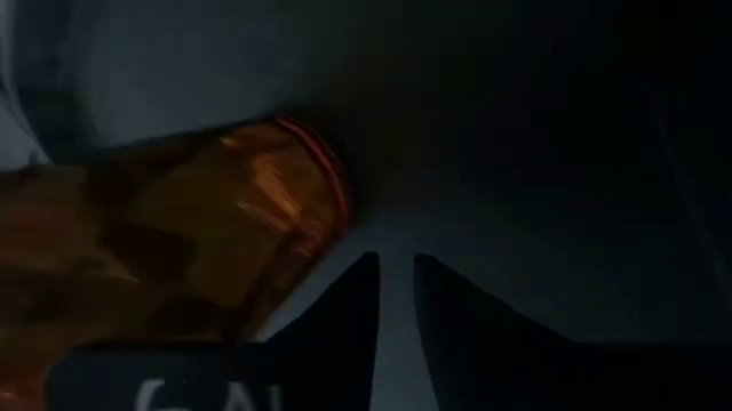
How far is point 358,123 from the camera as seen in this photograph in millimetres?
128

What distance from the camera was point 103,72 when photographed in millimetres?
201

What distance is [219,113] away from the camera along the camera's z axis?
16.6 centimetres

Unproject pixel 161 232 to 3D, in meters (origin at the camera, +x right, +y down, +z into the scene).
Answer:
(-0.048, 0.005, 0.085)

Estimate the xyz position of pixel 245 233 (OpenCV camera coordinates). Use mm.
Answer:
(-33, 6, 98)

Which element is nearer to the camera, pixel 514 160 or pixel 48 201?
pixel 48 201

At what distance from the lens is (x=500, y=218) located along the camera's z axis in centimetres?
11.5

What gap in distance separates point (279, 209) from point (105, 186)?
0.043m

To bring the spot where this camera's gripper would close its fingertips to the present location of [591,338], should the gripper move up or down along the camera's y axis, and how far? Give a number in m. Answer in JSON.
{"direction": "down", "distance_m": 0.022}

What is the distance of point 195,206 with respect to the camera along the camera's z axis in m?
0.093

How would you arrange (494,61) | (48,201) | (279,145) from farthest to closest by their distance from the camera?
(279,145) → (494,61) → (48,201)

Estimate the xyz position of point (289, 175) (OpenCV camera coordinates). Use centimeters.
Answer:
(-2.5, -1.1, 11.8)

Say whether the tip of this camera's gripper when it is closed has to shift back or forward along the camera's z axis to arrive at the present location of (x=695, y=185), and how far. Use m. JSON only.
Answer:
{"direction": "back", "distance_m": 0.025}

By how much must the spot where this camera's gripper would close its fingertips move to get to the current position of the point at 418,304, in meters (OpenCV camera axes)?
(0.003, 0.006, -0.011)

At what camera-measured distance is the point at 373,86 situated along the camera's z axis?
119 millimetres

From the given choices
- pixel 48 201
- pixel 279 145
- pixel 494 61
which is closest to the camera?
pixel 48 201

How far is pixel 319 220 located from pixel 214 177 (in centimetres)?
3.5

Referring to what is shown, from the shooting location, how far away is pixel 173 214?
3.50 inches

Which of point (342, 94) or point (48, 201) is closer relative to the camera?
point (48, 201)

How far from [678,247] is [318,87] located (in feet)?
0.382

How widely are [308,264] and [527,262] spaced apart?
69 millimetres

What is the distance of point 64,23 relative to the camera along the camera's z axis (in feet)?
0.670

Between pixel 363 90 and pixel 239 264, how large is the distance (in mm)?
68

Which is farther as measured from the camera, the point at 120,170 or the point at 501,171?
the point at 501,171

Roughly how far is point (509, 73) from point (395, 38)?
35 millimetres

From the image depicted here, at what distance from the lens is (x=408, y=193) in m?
0.130

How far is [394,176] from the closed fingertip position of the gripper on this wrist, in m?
0.037
